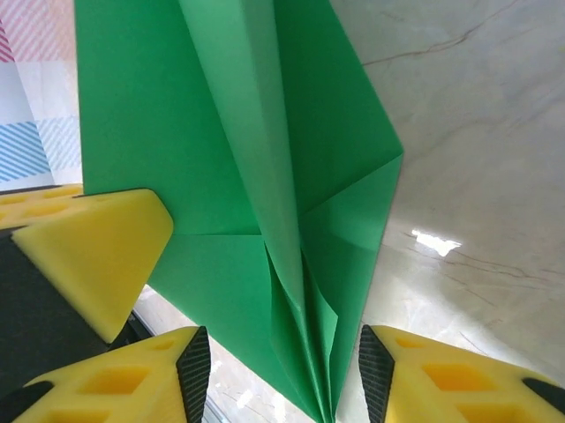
(1) Is the pale marble table at column 494, row 132 more than 5.8 cm from where the picture was taken?
Solution: Yes.
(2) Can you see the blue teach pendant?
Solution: No.
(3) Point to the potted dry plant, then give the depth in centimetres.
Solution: Potted dry plant not found.
